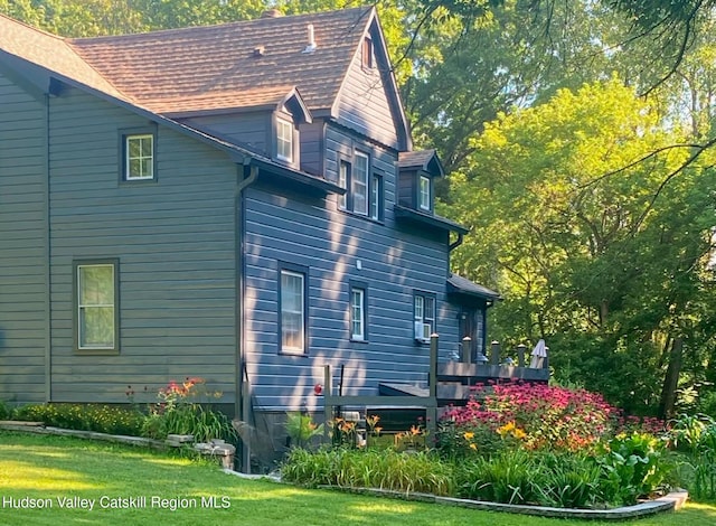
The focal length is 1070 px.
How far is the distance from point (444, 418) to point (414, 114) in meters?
28.9

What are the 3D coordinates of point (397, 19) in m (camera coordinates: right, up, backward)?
(1.20, 7.36, -32.41)

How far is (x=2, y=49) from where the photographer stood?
18344 millimetres

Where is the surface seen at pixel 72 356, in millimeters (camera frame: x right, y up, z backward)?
(-4791, -1566, -17953)

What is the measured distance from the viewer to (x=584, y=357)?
29922mm

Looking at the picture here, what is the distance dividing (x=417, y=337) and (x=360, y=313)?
2729mm

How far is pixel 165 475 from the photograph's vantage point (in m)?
12.6

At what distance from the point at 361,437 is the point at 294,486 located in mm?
3718

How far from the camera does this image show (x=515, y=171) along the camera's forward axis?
31.1 metres

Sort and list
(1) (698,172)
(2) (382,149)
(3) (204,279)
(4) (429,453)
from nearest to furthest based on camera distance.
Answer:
(4) (429,453) < (3) (204,279) < (2) (382,149) < (1) (698,172)

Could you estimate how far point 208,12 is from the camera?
39969mm

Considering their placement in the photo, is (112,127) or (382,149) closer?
(112,127)

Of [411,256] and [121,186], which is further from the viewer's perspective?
[411,256]

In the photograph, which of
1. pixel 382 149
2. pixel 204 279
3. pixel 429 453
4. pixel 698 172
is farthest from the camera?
pixel 698 172

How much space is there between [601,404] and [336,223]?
7084 millimetres

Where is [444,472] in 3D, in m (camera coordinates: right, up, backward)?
(1.03, -2.50, -12.76)

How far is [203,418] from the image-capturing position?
53.0 ft

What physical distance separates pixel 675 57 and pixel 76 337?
1058 centimetres

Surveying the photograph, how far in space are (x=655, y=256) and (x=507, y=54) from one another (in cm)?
1364

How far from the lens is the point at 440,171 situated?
2572 centimetres

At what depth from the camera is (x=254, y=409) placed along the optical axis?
677 inches

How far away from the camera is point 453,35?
41.0 m

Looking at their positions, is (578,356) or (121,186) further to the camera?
(578,356)
